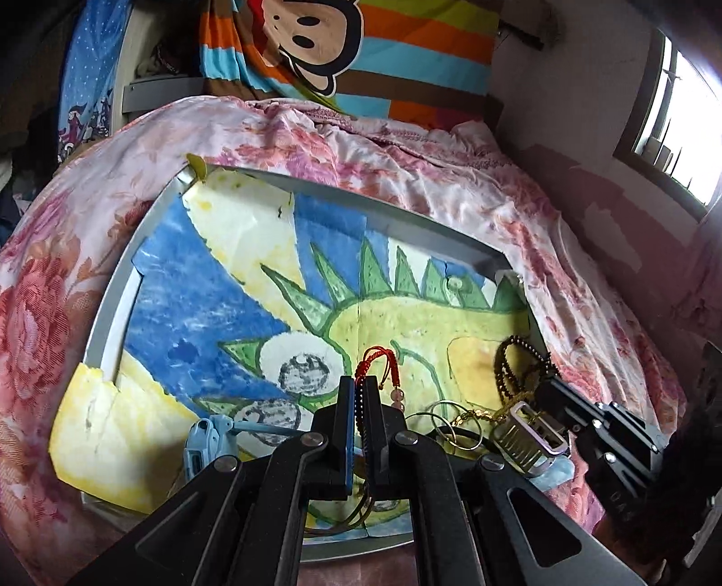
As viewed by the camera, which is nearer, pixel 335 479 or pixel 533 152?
pixel 335 479

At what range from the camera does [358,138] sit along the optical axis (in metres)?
0.750

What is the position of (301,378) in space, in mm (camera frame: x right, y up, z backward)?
(-33, -38, -160)

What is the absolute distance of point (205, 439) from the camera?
0.294 ft

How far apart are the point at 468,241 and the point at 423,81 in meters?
1.326

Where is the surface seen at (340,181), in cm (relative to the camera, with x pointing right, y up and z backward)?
(-3.0, 24.7, -47.4)

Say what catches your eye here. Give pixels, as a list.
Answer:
- pink flowered quilt (54, 289)
- shallow grey tray (113, 307)

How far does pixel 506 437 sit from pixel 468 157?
4.042ft

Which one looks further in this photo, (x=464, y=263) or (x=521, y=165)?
(x=521, y=165)

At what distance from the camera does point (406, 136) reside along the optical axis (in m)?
0.983

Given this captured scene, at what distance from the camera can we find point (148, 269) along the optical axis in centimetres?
13.9

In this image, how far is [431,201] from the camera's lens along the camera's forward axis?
51.3 cm

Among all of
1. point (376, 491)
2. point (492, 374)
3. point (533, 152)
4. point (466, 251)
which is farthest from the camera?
point (533, 152)

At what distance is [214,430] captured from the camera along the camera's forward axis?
3.77 inches

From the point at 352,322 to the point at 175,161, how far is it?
24.5 centimetres

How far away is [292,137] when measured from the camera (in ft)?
0.995

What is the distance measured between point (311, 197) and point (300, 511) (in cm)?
22.6

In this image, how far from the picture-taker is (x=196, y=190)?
0.180 m
